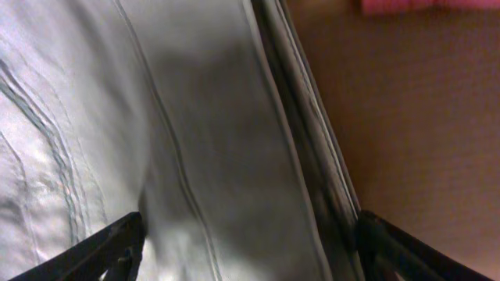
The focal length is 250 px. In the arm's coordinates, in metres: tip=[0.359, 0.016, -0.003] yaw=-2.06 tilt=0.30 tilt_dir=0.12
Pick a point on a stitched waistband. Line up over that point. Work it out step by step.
Stitched waistband: pixel (195, 117)
Spot straight below the gripper: (247, 230)
Error right in the picture ≈ -0.021 m
Error up in the picture ≈ 0.042 m
Picture right, in the arm's axes = (cos(yaw), sin(yaw)) = (cos(-2.06), sin(-2.06)) = (-0.470, -0.883)
Picture up, in the arm's axes = (-sin(yaw), cos(yaw)) = (0.883, -0.470)
Move = error right × picture right + error up × picture up = -0.021 × (-0.470, -0.883) + 0.042 × (0.883, -0.470) = (0.047, -0.001) m
New position = tip + move = (0.359, 0.016) + (0.047, -0.001) = (0.406, 0.015) m
Length of the move = √(0.047² + (-0.001)²) = 0.047 m
Lined up before the move (within 0.02 m)? 0.047 ≥ 0.02, so no
